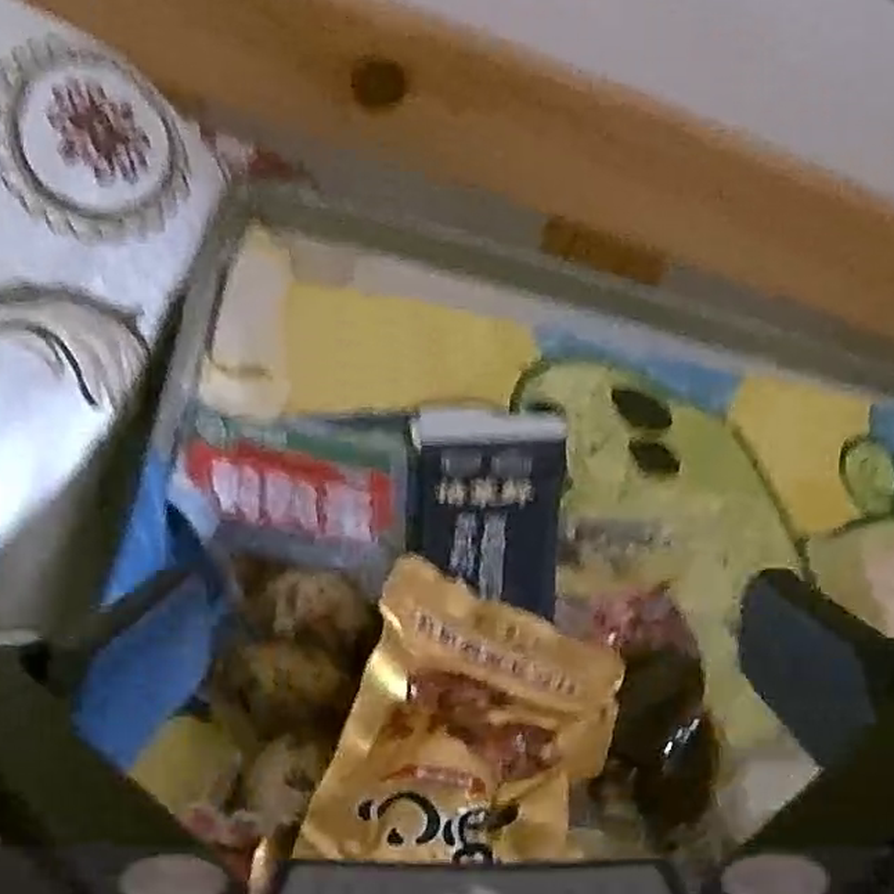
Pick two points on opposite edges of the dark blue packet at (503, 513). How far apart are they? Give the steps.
True size ≈ 4.5 cm
Opposite edges: (405, 508), (561, 517)
Apparent size = √((561 − 405)² + (517 − 508)²) = 156 px
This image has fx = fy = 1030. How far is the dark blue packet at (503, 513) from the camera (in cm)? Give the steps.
Distance from the camera = focal length × true size ÷ apparent size = 1030 × 4.5 ÷ 156 = 29.7 cm
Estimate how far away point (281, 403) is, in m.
0.301
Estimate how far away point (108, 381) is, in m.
0.240
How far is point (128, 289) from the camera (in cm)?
25.8
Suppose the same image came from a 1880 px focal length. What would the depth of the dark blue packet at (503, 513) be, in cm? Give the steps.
Distance from the camera = focal length × true size ÷ apparent size = 1880 × 4.5 ÷ 156 = 54.2 cm
